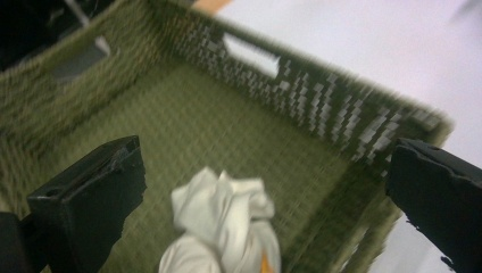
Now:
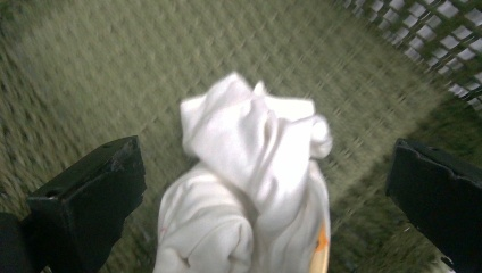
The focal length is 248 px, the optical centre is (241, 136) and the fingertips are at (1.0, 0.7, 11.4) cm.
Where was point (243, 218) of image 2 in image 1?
[213, 261]
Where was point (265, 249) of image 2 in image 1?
out of view
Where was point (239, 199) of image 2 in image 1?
[210, 250]
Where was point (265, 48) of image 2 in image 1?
[227, 147]
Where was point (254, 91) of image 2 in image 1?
[219, 178]
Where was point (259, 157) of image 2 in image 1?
[219, 219]
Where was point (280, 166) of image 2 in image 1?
[230, 221]
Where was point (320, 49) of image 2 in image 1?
[263, 143]
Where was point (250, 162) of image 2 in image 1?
[215, 223]
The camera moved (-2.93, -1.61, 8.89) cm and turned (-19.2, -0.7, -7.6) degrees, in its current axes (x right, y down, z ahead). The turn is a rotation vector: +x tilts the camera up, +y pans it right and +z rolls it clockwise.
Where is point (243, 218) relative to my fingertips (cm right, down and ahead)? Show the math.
Match in image 1: (213, 261)
Lens distortion: small
Corrected for the turn = (213, 261) rotated by (19.2, 0.7, 7.6) degrees = (209, 165)
Disparity in y = 165 - 218 = -53 px
Pixels from centre = 165 - 136 = 29 px
Depth = (focal length * move down - pixels from centre * move ahead) / disparity = (248 * (-1.61) - 29 * 8.89) / (-53) = (-399.28 - 257.81) / (-53) = -657.09 / (-53) = 12.4 cm
Right of the camera = (x - centre x) * depth / focal length = (243 - 241) * 12.4 / 248 = 0.1 cm
Down from the camera = (y - centre y) * depth / focal length = (218 - 136) * 12.4 / 248 = 4.1 cm
From the fingertips = (right, down, depth) - fingertips = (0.1, 4.1, 12.4) - (1.0, 0.7, 11.4) = (-0.9, 3.4, 1.0) cm
Between the fingers? no
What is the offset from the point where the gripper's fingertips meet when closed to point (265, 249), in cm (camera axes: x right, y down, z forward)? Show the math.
Match in image 1: out of view, so can't triangulate
Depth ≈ 12.0 cm
Right of the camera = (x - centre x) * depth / focal length = (265 - 241) * 12.0 / 248 = 1.2 cm
Down from the camera = (y - centre y) * depth / focal length = (249 - 136) * 12.0 / 248 = 5.5 cm
From the fingertips = (right, down, depth) - fingertips = (1.2, 5.5, 12.0) - (1.0, 0.7, 11.4) = (0.2, 4.8, 0.6) cm
Between the fingers? no
